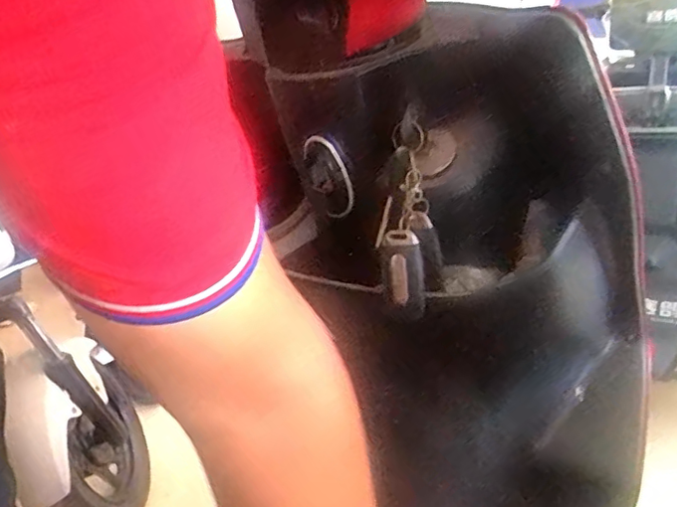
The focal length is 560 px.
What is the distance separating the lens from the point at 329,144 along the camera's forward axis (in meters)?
0.41

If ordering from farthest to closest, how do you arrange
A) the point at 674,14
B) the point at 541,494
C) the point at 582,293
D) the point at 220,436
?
1. the point at 674,14
2. the point at 541,494
3. the point at 582,293
4. the point at 220,436

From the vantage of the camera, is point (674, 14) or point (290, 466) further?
point (674, 14)

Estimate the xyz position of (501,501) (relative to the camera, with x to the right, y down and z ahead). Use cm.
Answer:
(15.2, 23.2, 52.5)

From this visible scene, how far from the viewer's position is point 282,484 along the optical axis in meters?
0.29

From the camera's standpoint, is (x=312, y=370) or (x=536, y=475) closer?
(x=312, y=370)

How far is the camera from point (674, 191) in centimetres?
107.2

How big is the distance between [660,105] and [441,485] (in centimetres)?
99.1

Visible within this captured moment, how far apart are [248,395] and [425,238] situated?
0.18m

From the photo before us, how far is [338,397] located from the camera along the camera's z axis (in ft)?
0.97

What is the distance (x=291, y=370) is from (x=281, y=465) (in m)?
0.05

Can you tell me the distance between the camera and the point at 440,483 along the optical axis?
20.17 inches

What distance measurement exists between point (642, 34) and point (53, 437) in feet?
4.32

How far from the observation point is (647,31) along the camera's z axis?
3.497 feet

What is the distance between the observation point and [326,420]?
0.950 feet

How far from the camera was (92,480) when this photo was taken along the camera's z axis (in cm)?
104.2

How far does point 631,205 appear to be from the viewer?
419 millimetres

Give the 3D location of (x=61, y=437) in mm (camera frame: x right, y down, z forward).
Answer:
(-469, 313, 964)

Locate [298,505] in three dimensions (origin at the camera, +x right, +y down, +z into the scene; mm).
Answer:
(-21, 133, 297)

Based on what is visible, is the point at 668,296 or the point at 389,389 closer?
the point at 389,389

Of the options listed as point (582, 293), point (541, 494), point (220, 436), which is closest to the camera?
point (220, 436)

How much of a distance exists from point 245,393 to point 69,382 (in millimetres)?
870

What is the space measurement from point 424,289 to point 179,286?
224 millimetres
